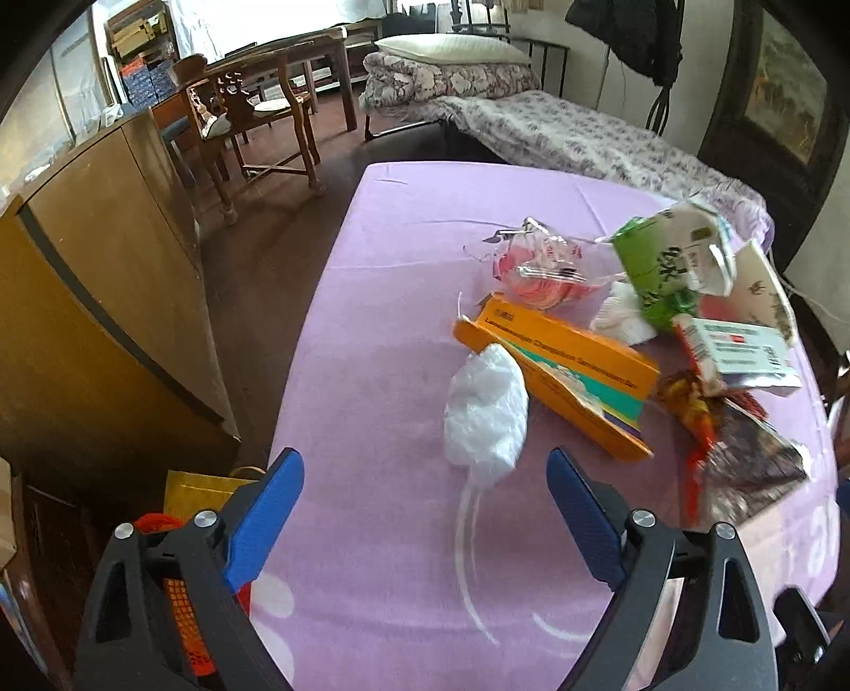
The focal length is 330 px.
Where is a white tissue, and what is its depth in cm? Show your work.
Position in the image: (488, 399)
Edge pixels: (444, 414), (527, 418)
Apparent size = √((527 − 444)² + (418 − 414)²) = 83 px
Real size ≈ 3.0 cm
Distance from the camera = focal length × real size / apparent size = 330 × 3.0 / 83 = 11.9 cm
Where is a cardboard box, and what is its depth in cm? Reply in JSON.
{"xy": [597, 382], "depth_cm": 15.1}
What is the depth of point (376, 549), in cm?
12.8
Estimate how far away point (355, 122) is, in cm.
162.3
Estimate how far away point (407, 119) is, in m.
1.099
